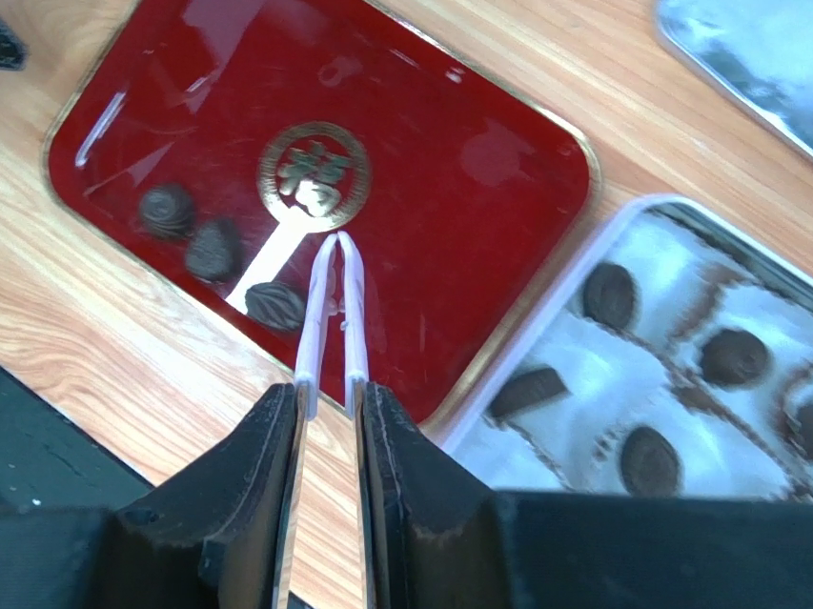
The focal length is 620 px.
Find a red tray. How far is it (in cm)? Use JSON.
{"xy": [254, 77], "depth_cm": 31.2}
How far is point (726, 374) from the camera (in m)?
0.271
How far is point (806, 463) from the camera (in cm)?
26.2
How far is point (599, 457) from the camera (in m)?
0.274
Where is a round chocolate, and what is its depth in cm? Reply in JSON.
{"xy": [649, 461], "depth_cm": 27.3}
